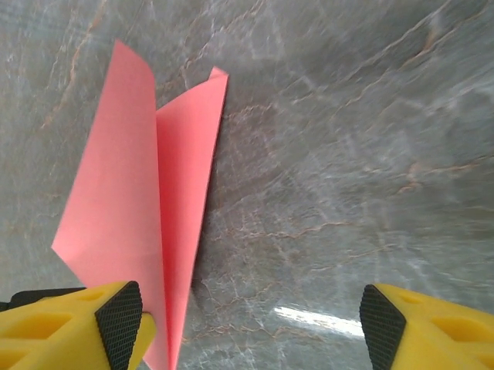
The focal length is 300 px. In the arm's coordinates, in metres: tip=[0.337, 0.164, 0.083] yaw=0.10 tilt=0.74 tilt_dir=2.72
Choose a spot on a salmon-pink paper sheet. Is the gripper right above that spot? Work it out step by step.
Salmon-pink paper sheet: at (148, 238)
Where the gripper would land: (336, 243)
Offset right in the image ≈ -0.095 m
Offset up in the image ≈ -0.007 m
Image right, in the arm's axes = (cos(yaw), sin(yaw)) = (cos(0.10), sin(0.10)) = (0.995, 0.100)
Image up, in the arm's axes = (-sin(yaw), cos(yaw)) = (-0.100, 0.995)
Move = offset right × image right + offset up × image up = -0.095 × (0.995, 0.100) + (-0.007) × (-0.100, 0.995) = (-0.094, -0.016) m
New position = tip + move = (0.337, 0.164) + (-0.094, -0.016) = (0.243, 0.148) m
Length of the move = √((-0.094)² + (-0.016)²) = 0.095 m
Lined up (within 0.02 m)? 0.095 ≥ 0.02, so no
